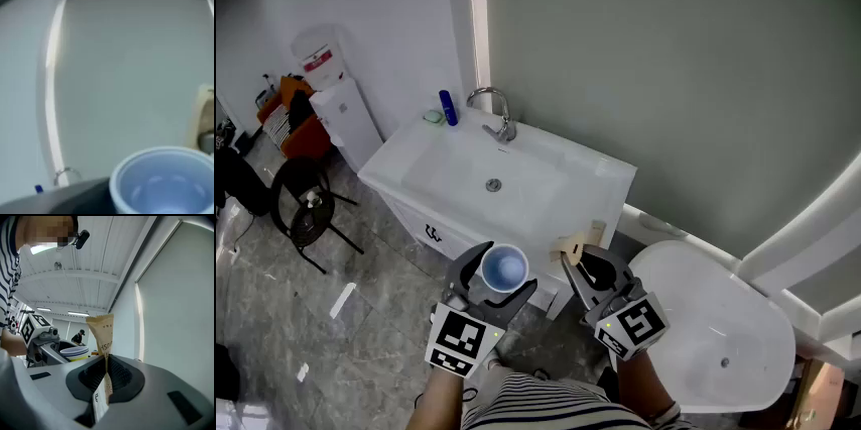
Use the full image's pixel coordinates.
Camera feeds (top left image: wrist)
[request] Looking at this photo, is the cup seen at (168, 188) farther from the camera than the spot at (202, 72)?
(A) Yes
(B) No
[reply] B
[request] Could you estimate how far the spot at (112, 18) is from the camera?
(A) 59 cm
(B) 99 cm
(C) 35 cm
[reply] B
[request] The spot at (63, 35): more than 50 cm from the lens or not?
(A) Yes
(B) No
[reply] A
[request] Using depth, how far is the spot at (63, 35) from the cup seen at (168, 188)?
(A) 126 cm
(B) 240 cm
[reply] A
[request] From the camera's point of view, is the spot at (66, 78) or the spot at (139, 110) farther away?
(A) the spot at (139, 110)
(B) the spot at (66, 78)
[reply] B
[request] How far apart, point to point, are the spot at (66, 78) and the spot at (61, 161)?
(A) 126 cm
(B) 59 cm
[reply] B
